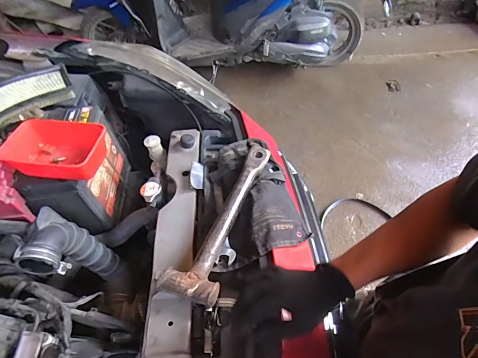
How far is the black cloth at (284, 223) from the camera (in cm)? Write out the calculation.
Opposite edges: (261, 180), (261, 256)
Actual size parallel to the image plane ≈ 14.5 cm
Apparent size = 256 − 180 = 76 px
Focal length ≈ 330 px
Distance from the camera = focal length × actual size ÷ apparent size = 330 × 14.5 ÷ 76 = 63.0 cm
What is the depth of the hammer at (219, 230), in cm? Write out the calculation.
Opposite edges: (254, 143), (194, 303)
Actual size parallel to the image plane ≈ 31.5 cm
Apparent size = √((254 − 194)² + (303 − 143)²) = 171 px
Distance from the camera = focal length × actual size ÷ apparent size = 330 × 31.5 ÷ 171 = 60.8 cm
